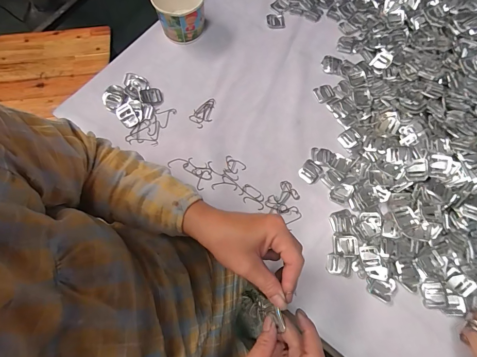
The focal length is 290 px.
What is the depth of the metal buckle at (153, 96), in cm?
51.5
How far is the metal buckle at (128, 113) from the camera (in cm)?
50.1
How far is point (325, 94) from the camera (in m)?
0.52
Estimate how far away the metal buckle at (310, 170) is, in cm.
47.6
